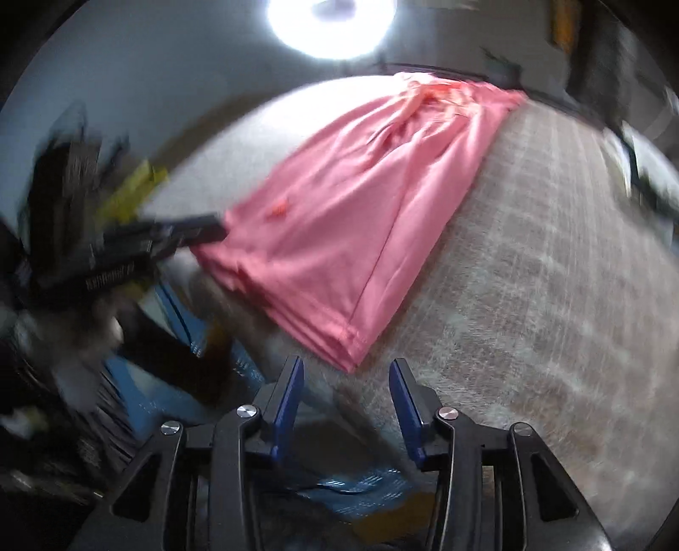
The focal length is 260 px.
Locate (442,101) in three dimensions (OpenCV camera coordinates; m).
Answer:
(0.166, -0.318, 0.315)

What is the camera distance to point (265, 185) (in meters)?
0.27

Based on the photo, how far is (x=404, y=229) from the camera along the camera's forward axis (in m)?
0.18

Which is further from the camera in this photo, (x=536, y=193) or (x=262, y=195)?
(x=262, y=195)

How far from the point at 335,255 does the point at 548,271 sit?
0.16 meters

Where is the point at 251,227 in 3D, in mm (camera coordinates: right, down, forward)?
(-86, -65, 235)

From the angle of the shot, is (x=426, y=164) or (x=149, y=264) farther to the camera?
(x=426, y=164)

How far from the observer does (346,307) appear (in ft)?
0.54

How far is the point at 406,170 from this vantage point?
0.22m

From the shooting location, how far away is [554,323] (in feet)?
0.42

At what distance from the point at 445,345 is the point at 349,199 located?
0.14m

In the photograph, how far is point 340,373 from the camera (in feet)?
0.48

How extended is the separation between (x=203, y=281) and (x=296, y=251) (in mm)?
104

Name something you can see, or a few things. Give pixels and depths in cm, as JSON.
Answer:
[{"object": "garment", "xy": [349, 211], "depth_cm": 20.7}]

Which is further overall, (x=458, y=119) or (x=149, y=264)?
(x=458, y=119)

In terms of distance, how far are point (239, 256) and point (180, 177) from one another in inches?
14.89

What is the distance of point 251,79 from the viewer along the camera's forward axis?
170.7 centimetres

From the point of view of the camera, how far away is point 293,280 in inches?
7.30
